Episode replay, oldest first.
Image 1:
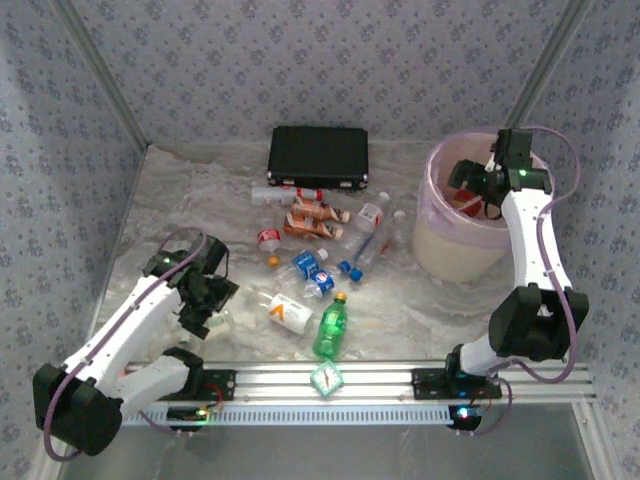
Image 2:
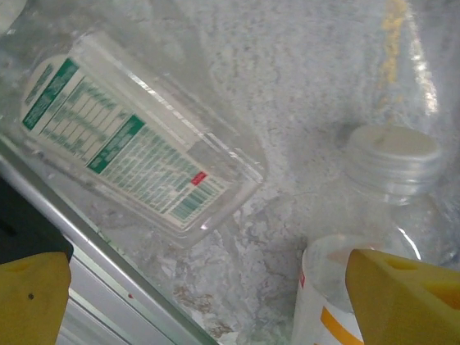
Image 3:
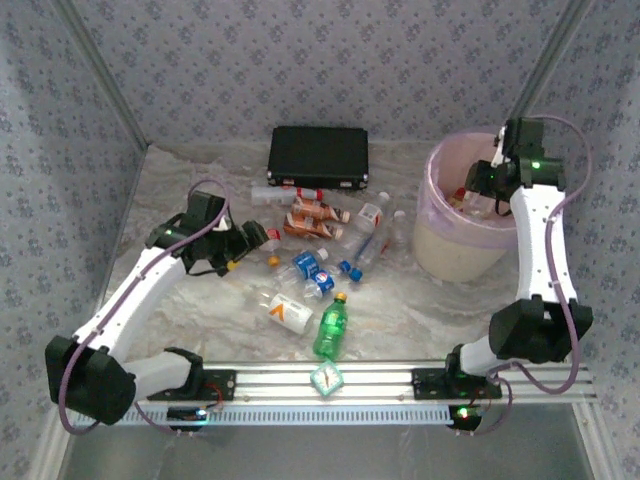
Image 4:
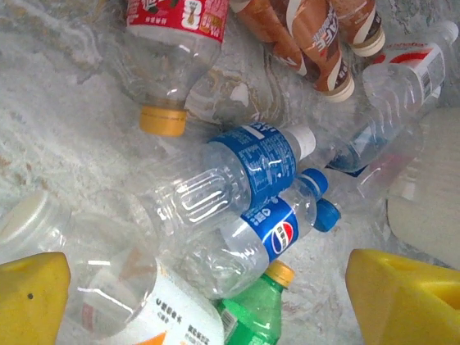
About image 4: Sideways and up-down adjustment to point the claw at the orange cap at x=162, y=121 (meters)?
left: 0.027 m and up: 0.000 m
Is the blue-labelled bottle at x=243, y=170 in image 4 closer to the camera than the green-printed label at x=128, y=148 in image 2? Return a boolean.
false
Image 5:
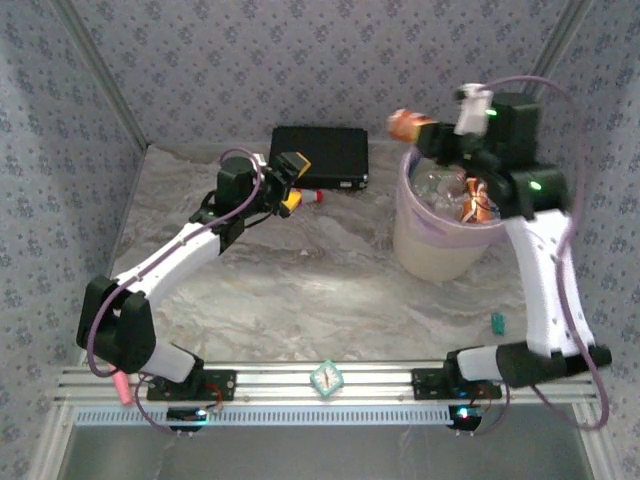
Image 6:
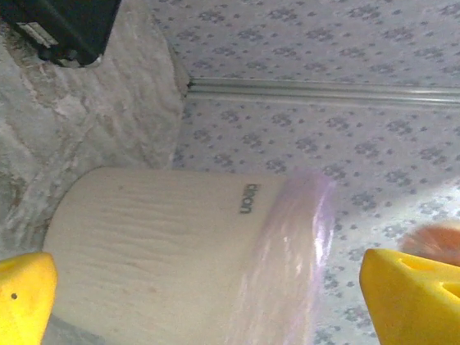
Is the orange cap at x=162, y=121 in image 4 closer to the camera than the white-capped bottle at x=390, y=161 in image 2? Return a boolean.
false
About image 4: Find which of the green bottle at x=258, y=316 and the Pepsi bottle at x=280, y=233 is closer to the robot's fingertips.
the Pepsi bottle
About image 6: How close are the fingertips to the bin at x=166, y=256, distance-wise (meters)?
approx. 0.266 m
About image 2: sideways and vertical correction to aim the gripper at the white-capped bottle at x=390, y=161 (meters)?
right: 0.081 m and up: 0.006 m
